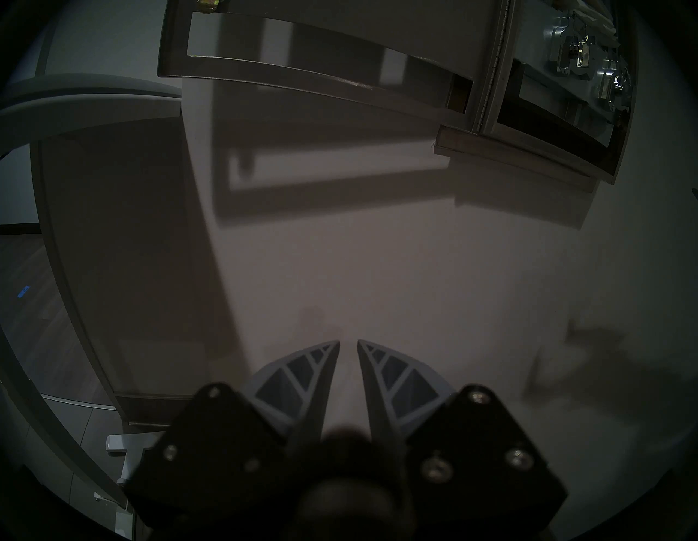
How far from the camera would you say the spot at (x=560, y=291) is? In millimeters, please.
Roughly 525 millimeters.

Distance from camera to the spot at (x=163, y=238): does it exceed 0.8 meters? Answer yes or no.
no

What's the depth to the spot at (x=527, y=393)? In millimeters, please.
The camera is 751 millimeters from the spot at (x=527, y=393).

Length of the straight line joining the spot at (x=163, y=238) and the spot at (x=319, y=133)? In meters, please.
I get 0.438 meters.

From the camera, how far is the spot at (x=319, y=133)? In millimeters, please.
Looks like 278 millimeters.

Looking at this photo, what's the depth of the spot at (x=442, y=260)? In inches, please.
Maybe 15.9 inches.

